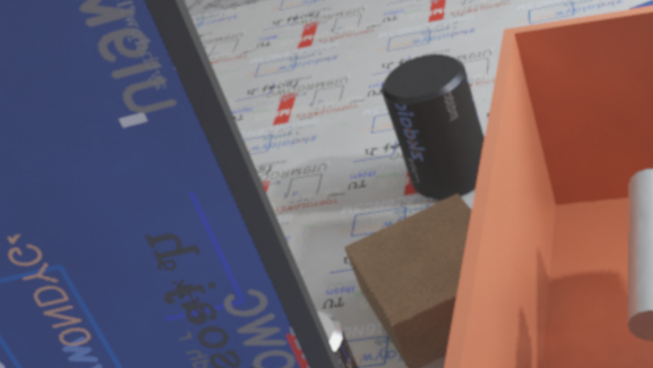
[request] Check which of point (16, 172) and point (563, 203) is farther from the camera.
[reply] point (563, 203)
[request] Please report the distance between the lens and the box @ (414, 277). Give it in meters. Leave out the unit.
[reply] 0.810
[request] Compute the depth of point (19, 198) in camera coordinates. Give it in meters. Leave out the unit.
[reply] 0.375
[request] If you stretched a string from the box @ (414, 277) straight to point (236, 285), how long would it be? Give it in meters. Leave out the unit.
[reply] 0.428
[request] From this vantage point, how far off is point (343, 356)? Give it in meters. Leave out the unit.
[reply] 0.664
[request] How far into the scene is point (528, 119), counting from the camera? Give it in meters. Leave out the unit.
[reply] 0.823
